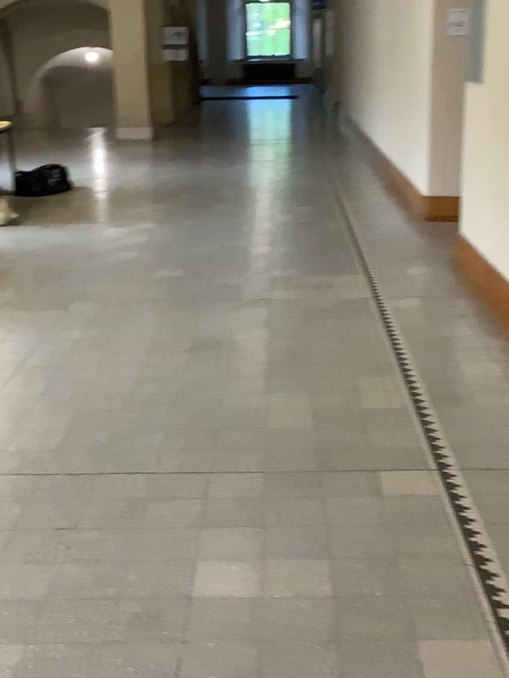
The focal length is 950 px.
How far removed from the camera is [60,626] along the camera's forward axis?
258 cm

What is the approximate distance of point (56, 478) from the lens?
3.43m

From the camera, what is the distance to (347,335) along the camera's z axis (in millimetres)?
4921

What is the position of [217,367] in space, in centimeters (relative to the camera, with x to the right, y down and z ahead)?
(-17, 13, 451)

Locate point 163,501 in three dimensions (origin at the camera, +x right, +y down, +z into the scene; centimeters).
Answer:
(-30, 55, 326)

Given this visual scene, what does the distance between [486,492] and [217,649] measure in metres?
1.22

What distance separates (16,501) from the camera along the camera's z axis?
3277 mm

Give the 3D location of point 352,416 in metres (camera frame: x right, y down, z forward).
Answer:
(0.40, 0.32, 3.95)

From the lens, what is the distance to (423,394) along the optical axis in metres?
4.18

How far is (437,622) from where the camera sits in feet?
8.41

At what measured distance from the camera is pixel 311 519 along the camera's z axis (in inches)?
123

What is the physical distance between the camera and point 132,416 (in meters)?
3.97

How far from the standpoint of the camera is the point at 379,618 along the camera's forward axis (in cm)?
259
